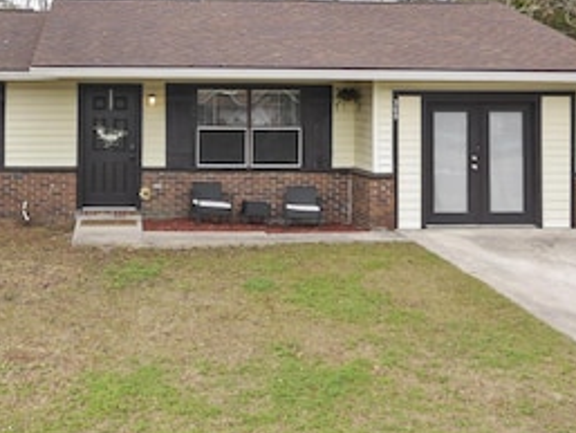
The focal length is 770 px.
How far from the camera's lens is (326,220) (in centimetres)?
1258

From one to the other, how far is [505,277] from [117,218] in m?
5.51

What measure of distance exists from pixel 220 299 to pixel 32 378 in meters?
2.73

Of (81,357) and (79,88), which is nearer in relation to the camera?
(81,357)

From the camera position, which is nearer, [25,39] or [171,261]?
[171,261]

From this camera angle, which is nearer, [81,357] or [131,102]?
[81,357]

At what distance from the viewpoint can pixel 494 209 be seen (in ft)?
40.3

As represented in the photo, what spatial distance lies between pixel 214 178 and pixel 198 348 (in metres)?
6.13

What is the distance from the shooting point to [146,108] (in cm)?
1190

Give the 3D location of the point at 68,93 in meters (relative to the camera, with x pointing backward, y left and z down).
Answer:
(-11.84, 3.51, -1.95)

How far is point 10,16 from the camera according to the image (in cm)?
1317

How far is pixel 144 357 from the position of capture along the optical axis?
5.99m

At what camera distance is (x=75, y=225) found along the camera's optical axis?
11.7 meters

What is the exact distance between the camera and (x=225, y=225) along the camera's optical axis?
11977 mm

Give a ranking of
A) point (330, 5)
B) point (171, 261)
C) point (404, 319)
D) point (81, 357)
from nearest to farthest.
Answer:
1. point (81, 357)
2. point (404, 319)
3. point (171, 261)
4. point (330, 5)

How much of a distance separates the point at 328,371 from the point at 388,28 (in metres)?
8.54

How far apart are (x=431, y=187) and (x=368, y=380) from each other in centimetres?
660

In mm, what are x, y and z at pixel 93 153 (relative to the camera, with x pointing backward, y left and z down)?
(-11956, 3107, -982)

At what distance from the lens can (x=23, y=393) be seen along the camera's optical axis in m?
5.10

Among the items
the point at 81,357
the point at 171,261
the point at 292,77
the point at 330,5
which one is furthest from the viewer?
the point at 330,5

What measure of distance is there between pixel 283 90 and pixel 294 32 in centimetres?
118

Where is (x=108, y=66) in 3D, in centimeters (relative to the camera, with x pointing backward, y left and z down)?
(-1084, 261, -218)

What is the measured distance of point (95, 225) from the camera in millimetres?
11417
